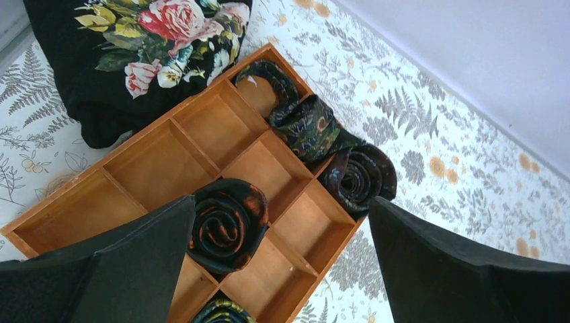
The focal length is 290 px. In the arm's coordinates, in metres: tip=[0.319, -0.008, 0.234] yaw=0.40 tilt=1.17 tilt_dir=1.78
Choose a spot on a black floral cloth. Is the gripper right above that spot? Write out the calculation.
Black floral cloth: at (230, 222)
Where the gripper would land: (217, 220)
Offset right in the image ≈ 0.014 m
Offset up in the image ≈ 0.000 m
Image right, in the arm's axes = (cos(yaw), sin(yaw)) = (cos(0.40), sin(0.40)) = (0.921, 0.389)
Image up, in the arm's axes = (-sin(yaw), cos(yaw)) = (-0.389, 0.921)
Move = offset right · image right + offset up · image up = 0.014 · (0.921, 0.389) + 0.000 · (-0.389, 0.921) = (0.013, 0.005) m
New position = tip + move = (0.319, -0.008) + (0.013, 0.005) = (0.332, -0.003) m
Distance to move = √(0.013² + 0.005²) = 0.014 m
Lined up (within 0.02 m)? 0.014 < 0.02, so yes
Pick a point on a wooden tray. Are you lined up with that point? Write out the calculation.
Wooden tray: at (210, 141)
Where the gripper would land: (217, 220)
Offset right in the image ≈ -0.005 m
Offset up in the image ≈ 0.103 m
Image right, in the arm's axes = (cos(yaw), sin(yaw)) = (cos(0.40), sin(0.40)) = (0.921, 0.389)
Image up, in the arm's axes = (-sin(yaw), cos(yaw)) = (-0.389, 0.921)
Move = offset right · image right + offset up · image up = -0.005 · (0.921, 0.389) + 0.103 · (-0.389, 0.921) = (-0.045, 0.093) m
New position = tip + move = (0.319, -0.008) + (-0.045, 0.093) = (0.274, 0.085) m
Distance to move = √((-0.045)² + 0.093²) = 0.103 m
Lined up (within 0.02 m)? 0.103 ≥ 0.02, so no
